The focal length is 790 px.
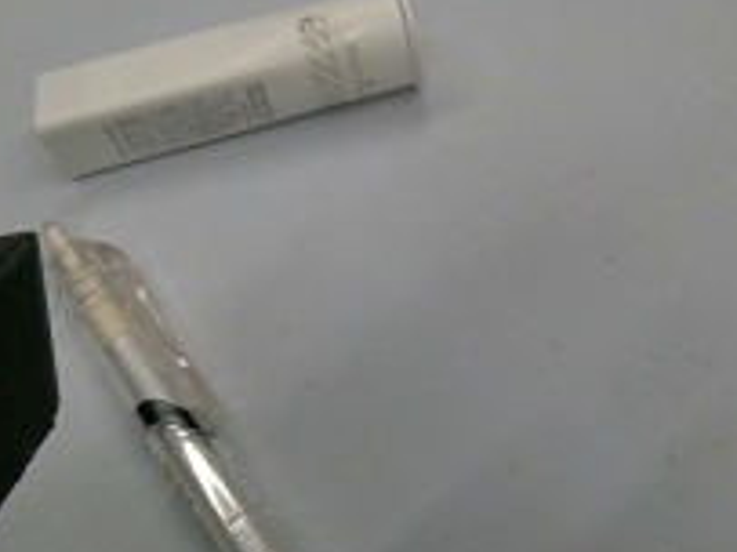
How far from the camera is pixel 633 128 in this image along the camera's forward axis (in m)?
0.181

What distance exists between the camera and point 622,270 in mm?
164

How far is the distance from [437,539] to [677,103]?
11.4 centimetres

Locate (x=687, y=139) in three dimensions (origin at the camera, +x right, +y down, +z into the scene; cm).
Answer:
(7.3, -3.1, 17.8)

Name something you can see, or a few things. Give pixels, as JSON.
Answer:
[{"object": "clear pen", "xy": [190, 452]}]

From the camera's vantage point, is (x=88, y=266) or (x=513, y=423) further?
(x=88, y=266)

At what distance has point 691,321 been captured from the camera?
0.157 m

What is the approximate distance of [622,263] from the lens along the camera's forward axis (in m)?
0.165

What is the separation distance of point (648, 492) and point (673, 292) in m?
0.042

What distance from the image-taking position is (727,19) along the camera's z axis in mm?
195

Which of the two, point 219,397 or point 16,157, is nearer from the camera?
point 219,397

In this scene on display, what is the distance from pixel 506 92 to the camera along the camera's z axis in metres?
0.191

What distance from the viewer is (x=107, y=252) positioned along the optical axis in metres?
0.179

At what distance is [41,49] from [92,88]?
0.176ft

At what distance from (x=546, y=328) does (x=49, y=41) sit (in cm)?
16.0

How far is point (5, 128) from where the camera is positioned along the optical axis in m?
0.206

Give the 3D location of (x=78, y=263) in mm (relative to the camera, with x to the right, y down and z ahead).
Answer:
(-65, -3, 177)

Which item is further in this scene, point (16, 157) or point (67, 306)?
point (16, 157)
